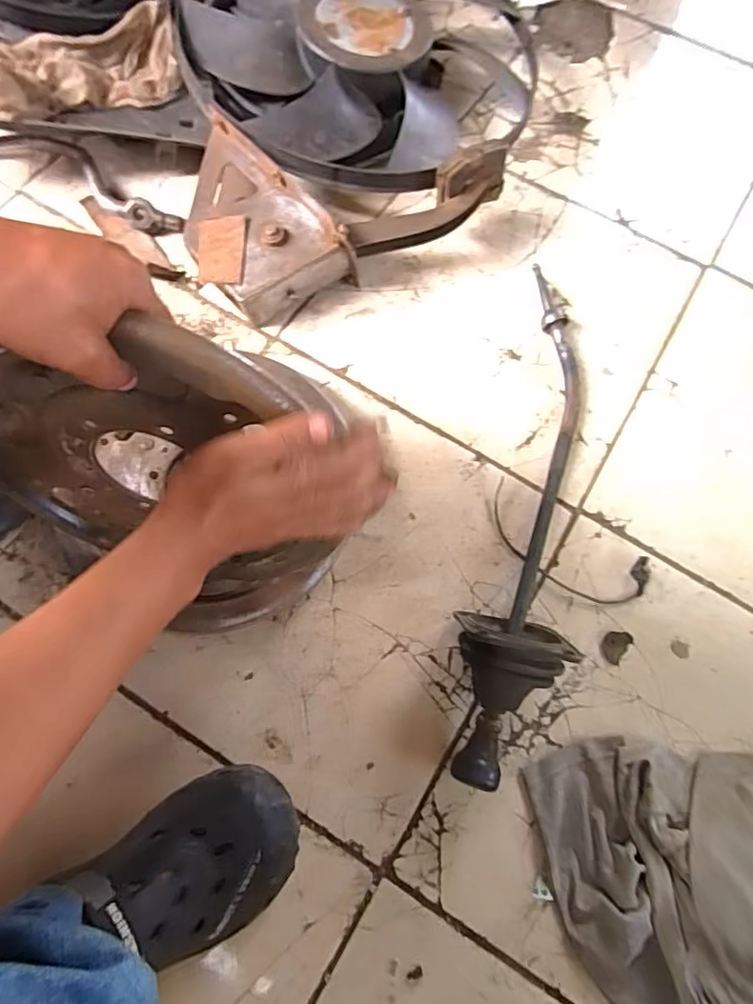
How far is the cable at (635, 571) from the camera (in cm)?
62.6
